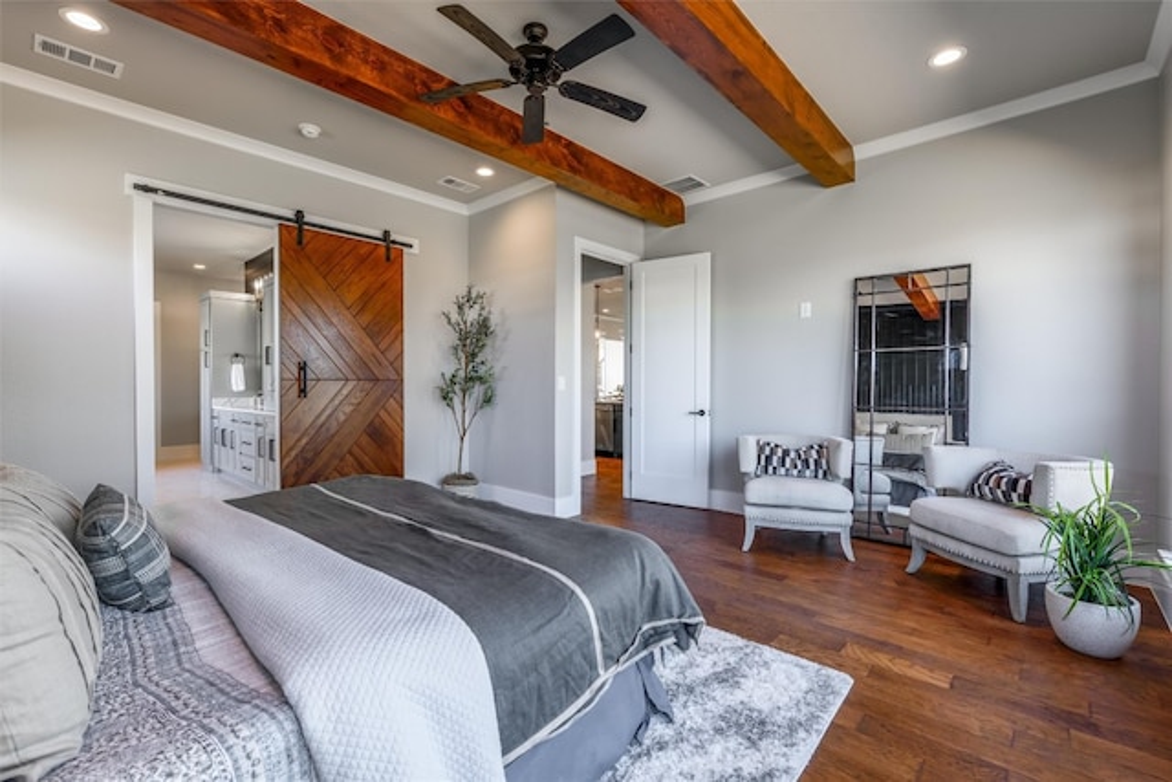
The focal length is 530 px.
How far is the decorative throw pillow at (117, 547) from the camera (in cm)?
127.5
